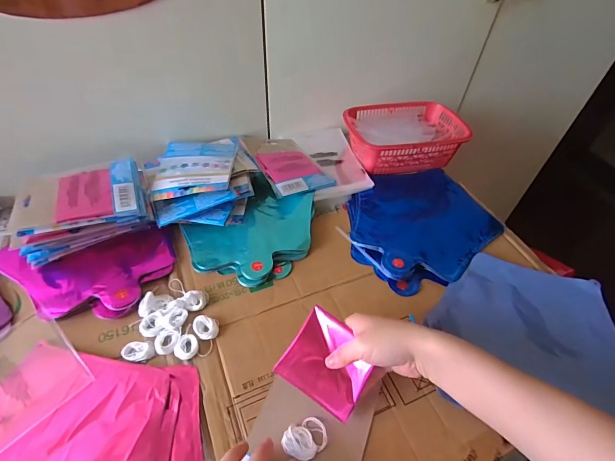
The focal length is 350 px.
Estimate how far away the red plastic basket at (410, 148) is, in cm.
66.1
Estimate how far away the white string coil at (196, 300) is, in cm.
44.7
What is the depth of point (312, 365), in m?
0.38
